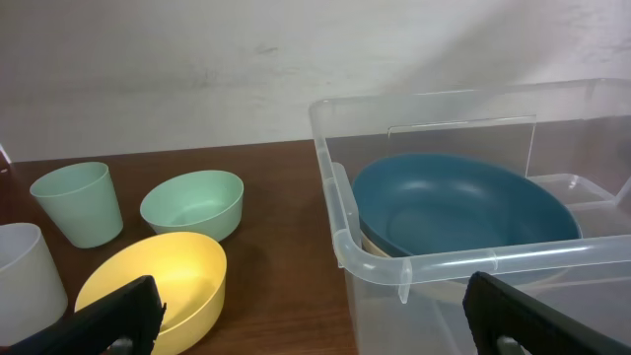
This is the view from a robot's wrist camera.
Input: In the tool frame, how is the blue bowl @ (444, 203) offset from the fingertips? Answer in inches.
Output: right: 5.9 inches / down: 4.8 inches / forward: 10.1 inches
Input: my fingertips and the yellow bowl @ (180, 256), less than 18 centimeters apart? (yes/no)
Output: no
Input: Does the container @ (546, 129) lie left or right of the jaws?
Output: right
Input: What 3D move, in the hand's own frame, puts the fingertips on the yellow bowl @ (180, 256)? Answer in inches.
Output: left: 5.3 inches / down: 5.4 inches / forward: 7.1 inches
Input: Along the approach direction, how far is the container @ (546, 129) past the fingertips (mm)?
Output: 326 millimeters
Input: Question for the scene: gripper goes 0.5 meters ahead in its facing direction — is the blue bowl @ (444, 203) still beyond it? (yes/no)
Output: no
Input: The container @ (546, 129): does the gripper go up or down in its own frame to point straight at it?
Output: down
